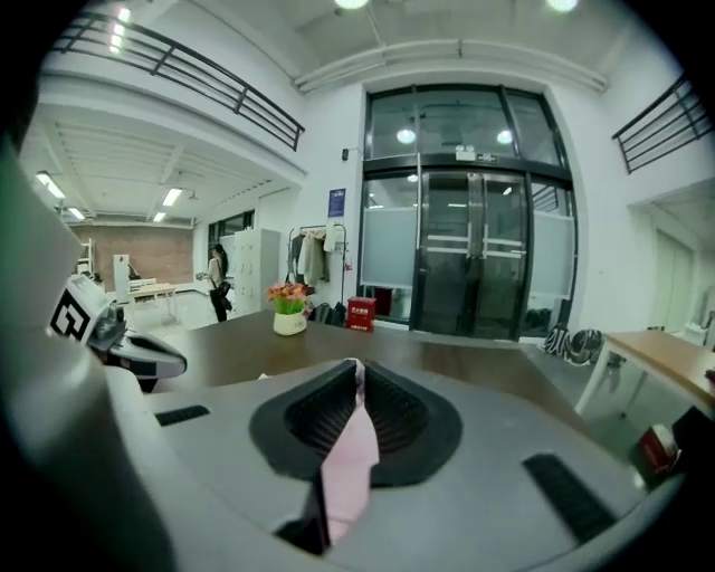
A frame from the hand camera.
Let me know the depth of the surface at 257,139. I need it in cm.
Approximately 163.4cm.

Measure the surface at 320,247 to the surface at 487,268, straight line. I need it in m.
About 2.373m apart.

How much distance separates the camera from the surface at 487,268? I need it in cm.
About 202.0cm from the camera.

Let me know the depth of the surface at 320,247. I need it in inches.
Roughly 90.8in.

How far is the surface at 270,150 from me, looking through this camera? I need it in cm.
Estimated at 191.7cm.

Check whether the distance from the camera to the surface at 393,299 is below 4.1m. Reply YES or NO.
YES

